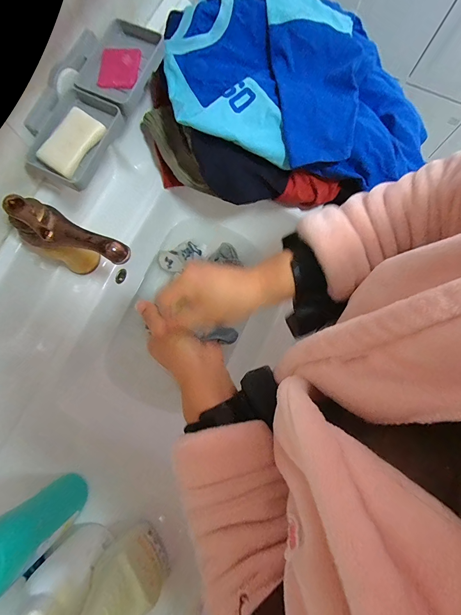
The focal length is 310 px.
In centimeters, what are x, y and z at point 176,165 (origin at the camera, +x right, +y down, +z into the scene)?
(-9.7, -25.5, 55.6)

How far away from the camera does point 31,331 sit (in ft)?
1.714

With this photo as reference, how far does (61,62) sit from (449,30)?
71.2 cm

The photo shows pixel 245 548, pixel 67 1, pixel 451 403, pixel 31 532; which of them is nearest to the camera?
pixel 451 403

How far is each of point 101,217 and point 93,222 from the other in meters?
0.018

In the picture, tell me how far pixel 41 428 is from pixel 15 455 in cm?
5.0

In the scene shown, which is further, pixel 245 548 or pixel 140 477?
pixel 140 477

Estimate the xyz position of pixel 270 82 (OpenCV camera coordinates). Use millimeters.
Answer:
(62, -354, 487)

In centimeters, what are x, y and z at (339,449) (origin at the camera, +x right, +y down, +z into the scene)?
(5.7, 7.4, 16.1)

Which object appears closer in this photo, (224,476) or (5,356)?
(224,476)

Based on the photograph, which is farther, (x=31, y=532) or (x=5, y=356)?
(x=5, y=356)

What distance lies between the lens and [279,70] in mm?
492

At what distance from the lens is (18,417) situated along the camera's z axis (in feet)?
1.656

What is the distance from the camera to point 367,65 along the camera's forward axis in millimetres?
501

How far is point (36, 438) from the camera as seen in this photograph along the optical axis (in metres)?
0.513

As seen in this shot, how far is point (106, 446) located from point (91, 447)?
0.024 metres

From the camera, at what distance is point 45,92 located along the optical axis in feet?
1.409

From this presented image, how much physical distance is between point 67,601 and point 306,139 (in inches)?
26.73

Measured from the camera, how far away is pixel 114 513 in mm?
500

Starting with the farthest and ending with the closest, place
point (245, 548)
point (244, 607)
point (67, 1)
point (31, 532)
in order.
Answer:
1. point (67, 1)
2. point (31, 532)
3. point (245, 548)
4. point (244, 607)

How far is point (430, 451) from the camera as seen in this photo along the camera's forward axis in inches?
6.96

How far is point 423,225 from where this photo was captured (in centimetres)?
27.0

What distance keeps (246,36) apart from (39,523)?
2.479 ft
